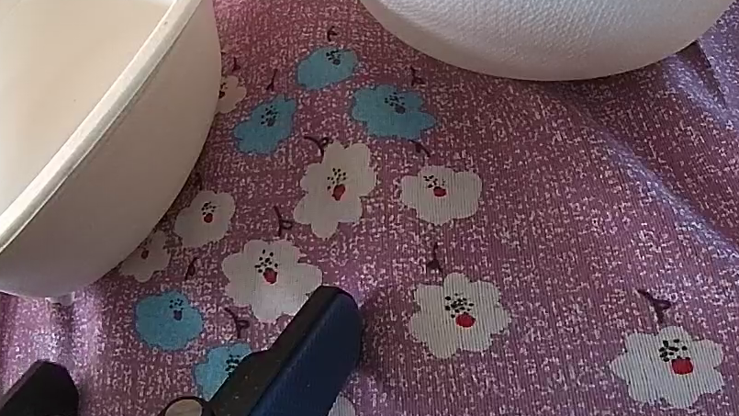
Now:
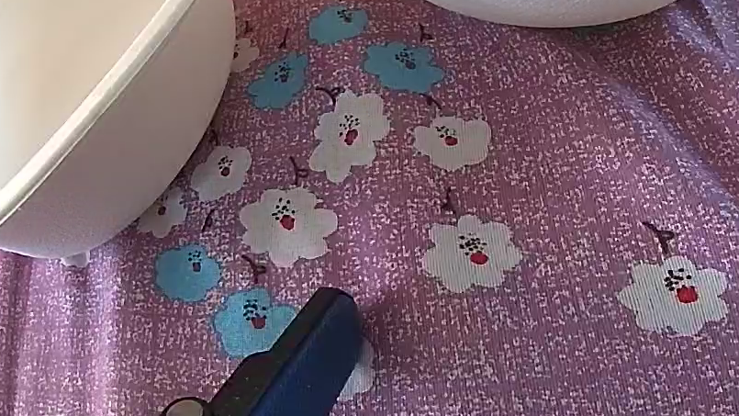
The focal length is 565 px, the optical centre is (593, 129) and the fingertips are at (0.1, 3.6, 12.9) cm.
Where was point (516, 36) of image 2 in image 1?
[509, 88]
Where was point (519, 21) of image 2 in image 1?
[511, 74]
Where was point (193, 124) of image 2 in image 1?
[176, 168]
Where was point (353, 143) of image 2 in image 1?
[341, 199]
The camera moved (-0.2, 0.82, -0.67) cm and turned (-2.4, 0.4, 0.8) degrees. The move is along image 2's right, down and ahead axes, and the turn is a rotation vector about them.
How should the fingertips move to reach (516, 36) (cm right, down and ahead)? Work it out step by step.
Match in image 1: (509, 88)
Lens distortion: small
Without the rotation = (509, 88) rotated by (2.4, -0.4, -0.8) degrees = (504, 65)
Parallax in y = 65 - 36 = 29 px
Pixels from centre = 65 - 129 = -64 px
Depth = (focal length * move down - pixels from centre * move ahead) / parallax = (565 * 0.82 - (-64) * (-0.67)) / 29 = (463.3 - 42.88) / 29 = 420.42 / 29 = 14.5 cm
Right of the camera = (x - centre x) * depth / focal length = (516 - 593) * 14.5 / 565 = -2.0 cm
Down from the camera = (y - centre y) * depth / focal length = (36 - 129) * 14.5 / 565 = -2.4 cm
Offset = (right, down, depth) - fingertips = (-2.0, -2.4, 14.5) - (0.1, 3.6, 12.9) = (-2.1, -6.0, 1.6) cm
Would the fingertips close on that exact spot? no
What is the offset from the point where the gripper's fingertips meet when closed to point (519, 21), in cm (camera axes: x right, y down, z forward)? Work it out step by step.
Match in image 1: (511, 74)
Lens distortion: small
Without the rotation = (511, 74) rotated by (2.4, -0.4, -0.8) degrees = (506, 51)
Parallax in y = 51 - 21 = 30 px
Pixels from centre = 51 - 129 = -78 px
Depth = (focal length * move down - pixels from centre * move ahead) / parallax = (565 * 0.82 - (-78) * (-0.67)) / 30 = (463.3 - 52.26) / 30 = 411.04 / 30 = 13.7 cm
Right of the camera = (x - centre x) * depth / focal length = (519 - 593) * 13.7 / 565 = -1.8 cm
Down from the camera = (y - centre y) * depth / focal length = (21 - 129) * 13.7 / 565 = -2.6 cm
Offset = (right, down, depth) - fingertips = (-1.8, -2.6, 13.7) - (0.1, 3.6, 12.9) = (-1.9, -6.2, 0.8) cm
Would the fingertips close on that exact spot? no
